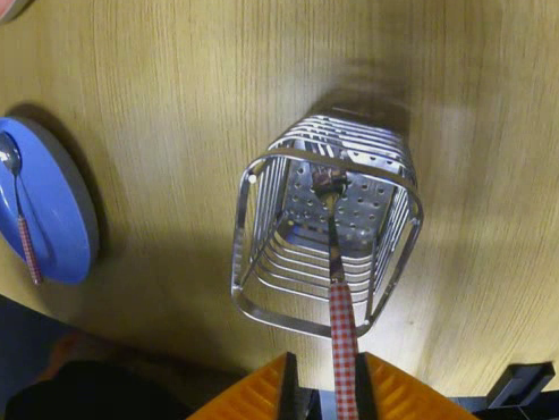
1. Distance of point (407, 367) from the lens?
31.9 cm.
2. Distance of point (423, 327) from the lens?
28.8 cm.
3. Distance of point (421, 299) from the lens?
27.3 cm.
4. Distance of point (452, 76) from the lens?
18.6 cm.
5. Distance of point (236, 367) from the lens?
40.3 cm.
6. Distance of point (552, 168) from the lens?
19.1 cm.
